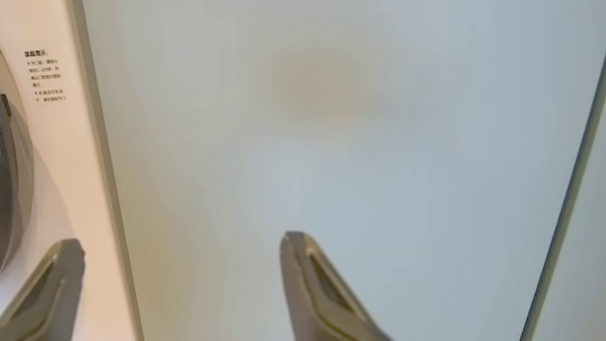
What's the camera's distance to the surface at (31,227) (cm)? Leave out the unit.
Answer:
45.5
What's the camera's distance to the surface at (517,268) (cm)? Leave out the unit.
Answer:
52.1
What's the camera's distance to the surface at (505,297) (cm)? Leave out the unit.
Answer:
53.7
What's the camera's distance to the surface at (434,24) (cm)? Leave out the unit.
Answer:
40.6
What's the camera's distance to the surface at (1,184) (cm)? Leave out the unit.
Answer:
38.7
